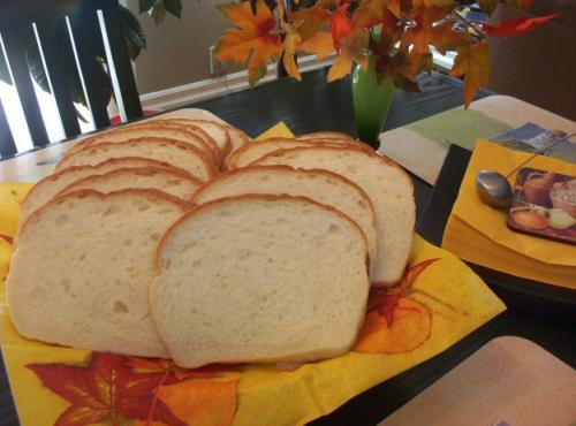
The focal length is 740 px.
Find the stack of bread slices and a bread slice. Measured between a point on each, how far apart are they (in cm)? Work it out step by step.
Stack of bread slices: at (207, 242), depth: about 45.3 cm
Bread slice: at (260, 282), depth: about 45.1 cm
Gap across the image: about 4.1 cm
Depth gap = 45.3 - 45.1 = 0.2 cm
Distance = sqrt(gap across the image^2 + depth gap^2) = sqrt(4.1^2 + 0.2^2) = 4.1 cm
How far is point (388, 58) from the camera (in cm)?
50.5
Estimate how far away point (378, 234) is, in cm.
49.5
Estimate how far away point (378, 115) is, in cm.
61.7
